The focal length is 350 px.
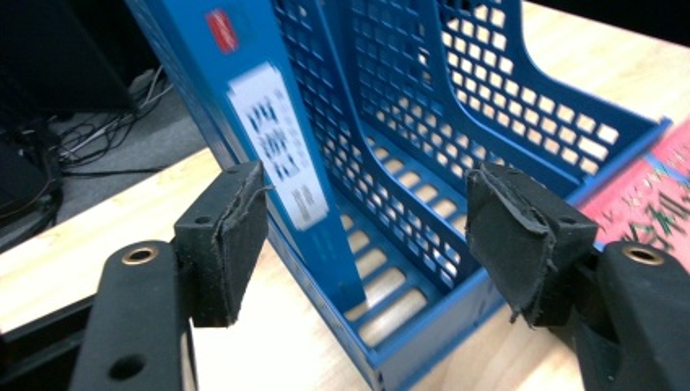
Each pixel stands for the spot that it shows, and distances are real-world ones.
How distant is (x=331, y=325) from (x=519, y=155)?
0.178 m

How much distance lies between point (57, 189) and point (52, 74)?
47.1 centimetres

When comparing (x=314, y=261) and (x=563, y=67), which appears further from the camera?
(x=563, y=67)

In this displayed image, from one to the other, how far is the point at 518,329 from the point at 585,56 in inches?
14.96

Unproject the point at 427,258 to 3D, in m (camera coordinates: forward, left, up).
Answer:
(0.266, -0.062, -0.047)

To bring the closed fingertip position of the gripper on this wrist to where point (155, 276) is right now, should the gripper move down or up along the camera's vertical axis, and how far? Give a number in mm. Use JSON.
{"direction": "down", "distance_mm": 19}

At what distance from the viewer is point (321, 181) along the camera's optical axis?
16.3cm

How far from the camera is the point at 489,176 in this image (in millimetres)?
96

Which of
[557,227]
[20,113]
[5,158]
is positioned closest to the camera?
[557,227]

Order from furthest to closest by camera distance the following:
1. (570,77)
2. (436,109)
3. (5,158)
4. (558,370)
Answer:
(5,158) > (570,77) > (436,109) > (558,370)

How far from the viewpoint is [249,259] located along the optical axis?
0.092 metres

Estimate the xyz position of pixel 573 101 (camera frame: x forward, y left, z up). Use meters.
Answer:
(0.276, -0.180, 0.074)

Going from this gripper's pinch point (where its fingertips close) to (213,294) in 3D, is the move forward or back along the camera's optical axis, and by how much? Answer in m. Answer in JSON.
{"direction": "back", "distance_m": 0.030}

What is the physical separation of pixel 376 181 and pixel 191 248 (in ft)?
0.659

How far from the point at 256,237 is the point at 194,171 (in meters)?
0.351

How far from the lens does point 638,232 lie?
0.677ft

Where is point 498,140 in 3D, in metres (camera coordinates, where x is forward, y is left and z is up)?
(0.253, -0.111, 0.040)

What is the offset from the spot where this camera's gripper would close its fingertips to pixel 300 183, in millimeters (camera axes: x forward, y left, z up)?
(48, 24, 1)

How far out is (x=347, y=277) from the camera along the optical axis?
23.4 centimetres

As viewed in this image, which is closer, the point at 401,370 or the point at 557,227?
the point at 557,227

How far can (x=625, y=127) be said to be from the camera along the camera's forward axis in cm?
25.4

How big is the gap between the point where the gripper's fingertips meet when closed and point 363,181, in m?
0.178

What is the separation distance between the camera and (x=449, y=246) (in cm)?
24.2

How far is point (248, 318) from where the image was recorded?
0.284 meters

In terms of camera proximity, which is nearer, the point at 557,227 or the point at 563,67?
the point at 557,227

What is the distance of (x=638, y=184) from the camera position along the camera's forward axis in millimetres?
222

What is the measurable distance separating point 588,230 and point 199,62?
10.7 centimetres
